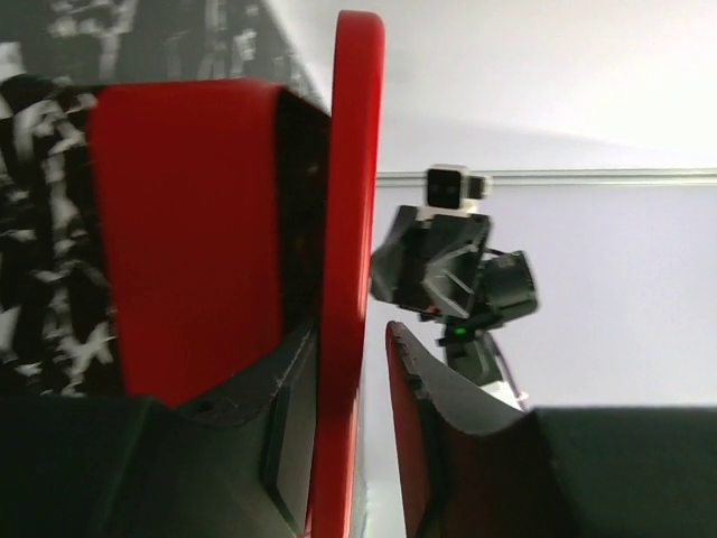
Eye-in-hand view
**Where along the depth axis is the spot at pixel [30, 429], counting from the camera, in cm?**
Its depth is about 3.2 cm.

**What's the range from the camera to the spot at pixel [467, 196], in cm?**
Roughly 44.9 cm from the viewpoint.

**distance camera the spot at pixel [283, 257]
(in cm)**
Roughly 14.5 cm from the viewpoint.

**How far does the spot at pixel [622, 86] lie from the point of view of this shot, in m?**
That's 0.529 m.

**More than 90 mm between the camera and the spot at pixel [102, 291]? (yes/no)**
Yes

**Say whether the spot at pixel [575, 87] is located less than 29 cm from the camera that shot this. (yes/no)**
No

